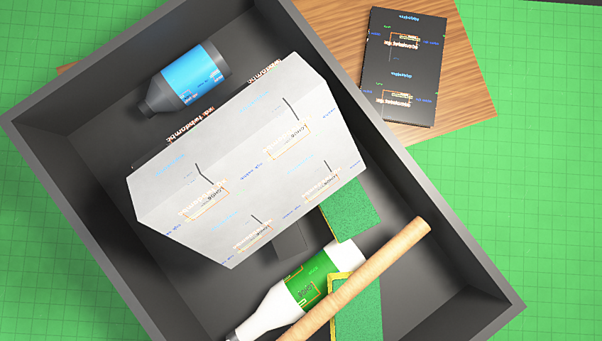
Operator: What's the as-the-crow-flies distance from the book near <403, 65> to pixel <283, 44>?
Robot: approximately 7.9 inches
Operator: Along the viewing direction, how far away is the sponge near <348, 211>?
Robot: approximately 20.3 inches
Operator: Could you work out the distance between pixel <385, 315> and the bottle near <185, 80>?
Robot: approximately 18.5 inches
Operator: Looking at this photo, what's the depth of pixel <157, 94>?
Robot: approximately 21.1 inches
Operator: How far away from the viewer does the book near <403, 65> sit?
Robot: approximately 23.4 inches
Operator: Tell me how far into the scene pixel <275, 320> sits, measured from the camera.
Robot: approximately 20.4 inches
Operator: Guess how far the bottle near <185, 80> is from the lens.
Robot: approximately 21.1 inches
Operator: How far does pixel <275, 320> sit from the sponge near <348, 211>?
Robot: approximately 7.4 inches
